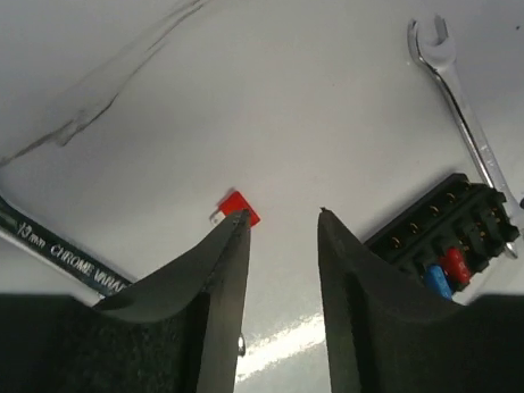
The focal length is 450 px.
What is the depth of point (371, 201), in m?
0.252
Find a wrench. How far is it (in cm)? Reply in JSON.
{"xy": [435, 57], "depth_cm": 27.0}
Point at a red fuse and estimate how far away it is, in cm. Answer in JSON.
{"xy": [454, 265], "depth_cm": 23.1}
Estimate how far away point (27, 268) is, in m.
0.179
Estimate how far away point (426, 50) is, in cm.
26.8
